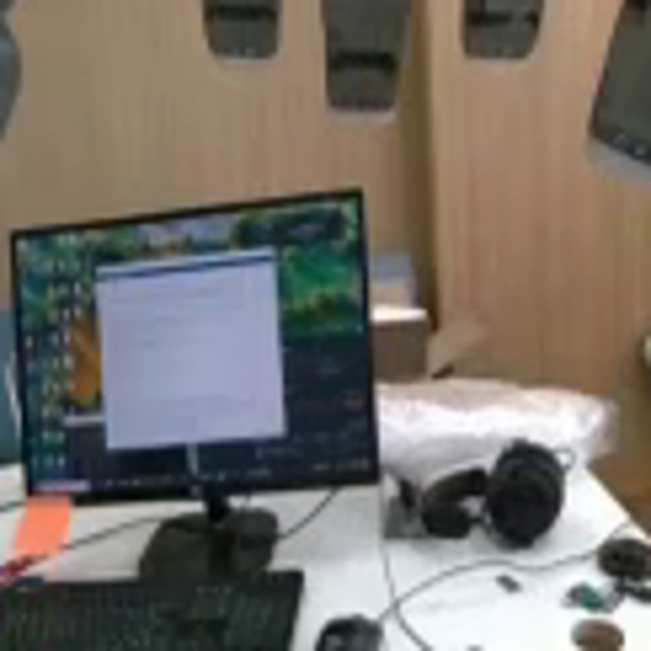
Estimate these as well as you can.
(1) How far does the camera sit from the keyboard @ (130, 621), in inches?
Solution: About 37.9 in.
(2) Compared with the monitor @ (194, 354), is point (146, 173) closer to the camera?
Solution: No.
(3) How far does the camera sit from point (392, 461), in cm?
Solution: Depth: 112.6 cm.
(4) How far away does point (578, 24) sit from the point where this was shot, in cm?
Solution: Roughly 253.3 cm from the viewpoint.
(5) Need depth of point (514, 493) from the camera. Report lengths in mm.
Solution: 1035 mm or so.
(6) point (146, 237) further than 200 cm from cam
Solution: No.
